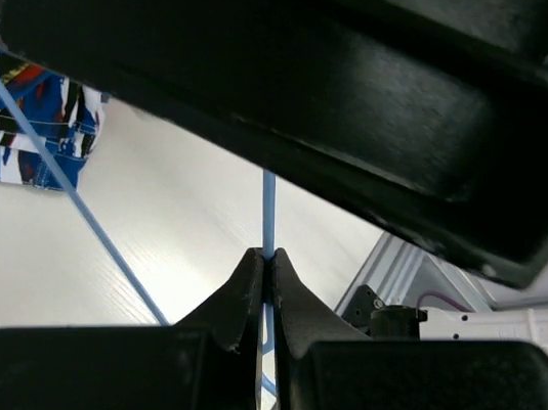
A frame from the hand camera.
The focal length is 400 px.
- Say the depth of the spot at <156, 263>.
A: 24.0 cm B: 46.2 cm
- B
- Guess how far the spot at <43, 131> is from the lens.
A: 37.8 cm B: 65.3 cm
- A
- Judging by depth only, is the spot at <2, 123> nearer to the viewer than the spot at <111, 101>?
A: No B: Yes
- B
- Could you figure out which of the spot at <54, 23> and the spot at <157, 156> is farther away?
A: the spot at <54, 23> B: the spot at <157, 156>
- B
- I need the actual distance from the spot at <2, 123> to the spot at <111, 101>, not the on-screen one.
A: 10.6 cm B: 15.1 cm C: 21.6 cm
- B
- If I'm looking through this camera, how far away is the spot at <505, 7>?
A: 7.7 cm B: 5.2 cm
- B
